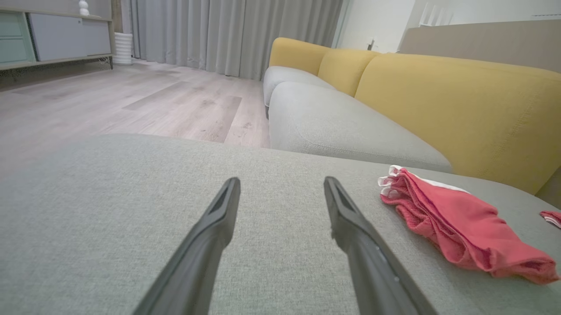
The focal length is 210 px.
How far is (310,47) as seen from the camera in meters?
2.517

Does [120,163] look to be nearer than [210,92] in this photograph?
Yes

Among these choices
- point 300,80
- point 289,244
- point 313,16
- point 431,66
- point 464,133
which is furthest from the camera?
point 313,16

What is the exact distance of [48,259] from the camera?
158mm

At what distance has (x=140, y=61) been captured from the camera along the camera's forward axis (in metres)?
2.974

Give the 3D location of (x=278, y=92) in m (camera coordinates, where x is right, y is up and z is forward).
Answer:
(-0.013, 0.451, 1.301)

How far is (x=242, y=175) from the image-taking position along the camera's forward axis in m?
0.306

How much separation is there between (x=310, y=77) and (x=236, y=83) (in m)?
1.282

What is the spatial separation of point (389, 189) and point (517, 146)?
2.101 ft

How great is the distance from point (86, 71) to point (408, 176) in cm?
286.7

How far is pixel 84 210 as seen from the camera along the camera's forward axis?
0.207 meters

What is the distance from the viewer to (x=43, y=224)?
0.185 m

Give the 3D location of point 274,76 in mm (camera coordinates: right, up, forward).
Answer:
(-52, 767, 1813)

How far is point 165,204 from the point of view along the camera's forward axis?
0.754 ft

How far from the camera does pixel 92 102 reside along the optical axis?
4.553ft

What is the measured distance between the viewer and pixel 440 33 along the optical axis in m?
1.240

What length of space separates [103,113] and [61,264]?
1.495 m

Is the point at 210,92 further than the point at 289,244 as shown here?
Yes

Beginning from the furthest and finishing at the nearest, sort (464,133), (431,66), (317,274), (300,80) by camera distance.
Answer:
(300,80), (431,66), (464,133), (317,274)

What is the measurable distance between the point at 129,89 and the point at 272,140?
61.00 inches

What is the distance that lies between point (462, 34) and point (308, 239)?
149.7 centimetres

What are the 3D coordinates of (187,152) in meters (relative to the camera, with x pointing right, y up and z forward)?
(-0.152, 0.024, 0.351)

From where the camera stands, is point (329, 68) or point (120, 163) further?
point (329, 68)
